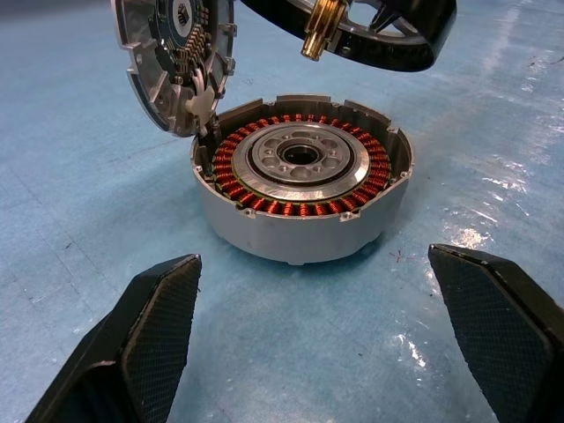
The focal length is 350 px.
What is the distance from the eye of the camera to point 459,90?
25.6 centimetres

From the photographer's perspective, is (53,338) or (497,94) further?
(497,94)

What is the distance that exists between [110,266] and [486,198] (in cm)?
17.3

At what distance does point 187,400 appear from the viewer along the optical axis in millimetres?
101

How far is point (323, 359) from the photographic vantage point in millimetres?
110

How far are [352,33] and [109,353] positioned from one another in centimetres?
14.3

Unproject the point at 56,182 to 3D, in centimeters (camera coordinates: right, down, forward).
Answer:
(-11.2, -1.6, 17.2)

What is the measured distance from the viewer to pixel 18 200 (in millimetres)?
161

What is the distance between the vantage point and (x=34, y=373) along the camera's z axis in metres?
0.107

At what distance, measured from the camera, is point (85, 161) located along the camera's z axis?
0.186 m

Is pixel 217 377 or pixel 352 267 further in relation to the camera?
pixel 352 267

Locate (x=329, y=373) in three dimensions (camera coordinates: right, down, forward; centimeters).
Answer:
(1.5, 5.0, 10.7)

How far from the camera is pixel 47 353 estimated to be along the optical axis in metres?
0.112

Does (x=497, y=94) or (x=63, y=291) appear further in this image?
(x=497, y=94)

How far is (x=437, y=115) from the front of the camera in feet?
0.745

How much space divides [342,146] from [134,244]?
98mm

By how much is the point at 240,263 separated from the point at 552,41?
41.3cm

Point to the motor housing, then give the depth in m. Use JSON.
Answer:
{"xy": [300, 177], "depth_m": 0.137}
